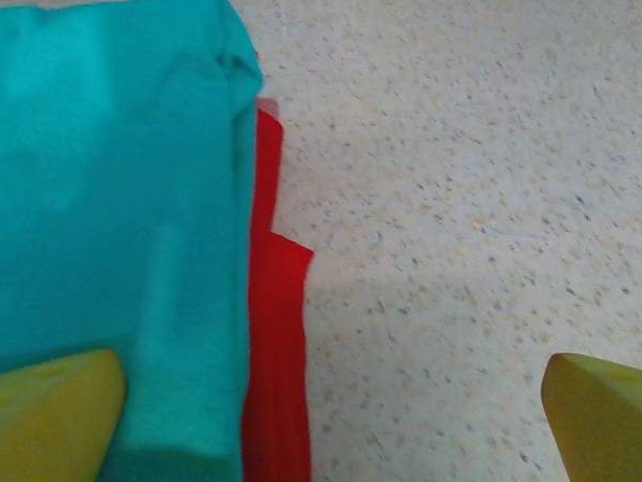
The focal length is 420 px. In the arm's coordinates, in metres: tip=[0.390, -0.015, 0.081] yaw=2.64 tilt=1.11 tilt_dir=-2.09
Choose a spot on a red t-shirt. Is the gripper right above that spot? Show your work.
Red t-shirt: pixel (277, 342)
Spot straight below the gripper: (322, 435)
Gap right in the picture ≈ -0.016 m
Gap up in the picture ≈ 0.023 m
Picture right, in the arm's axes = (cos(yaw), sin(yaw)) = (cos(2.64), sin(2.64)) = (-0.877, 0.481)
Picture up, in the arm's axes = (-sin(yaw), cos(yaw)) = (-0.481, -0.877)
Move = gap right × picture right + gap up × picture up = -0.016 × (-0.877, 0.481) + 0.023 × (-0.481, -0.877) = (0.003, -0.028) m
Target = tip + move = (0.390, -0.015) + (0.003, -0.028) = (0.393, -0.043) m
Length of the move = √(0.003² + (-0.028)²) = 0.028 m
Lined up (within 0.02 m)? 0.028 ≥ 0.02, so no
